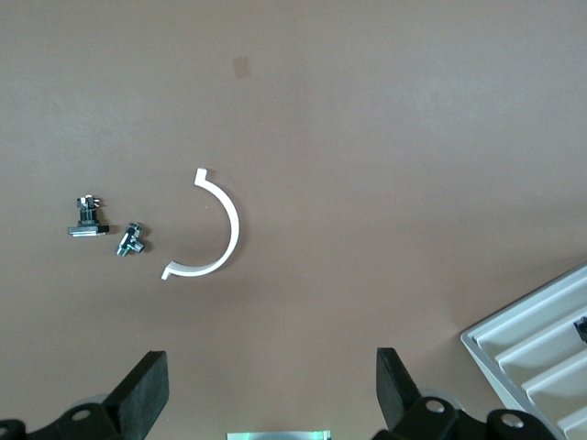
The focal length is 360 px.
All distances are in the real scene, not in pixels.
the point at (x=487, y=137) → the point at (x=161, y=341) length - 64 cm
farther target (the point at (x=485, y=16), the point at (x=248, y=401)) - the point at (x=248, y=401)
range the point at (x=248, y=401) to the point at (x=209, y=164) - 43 cm
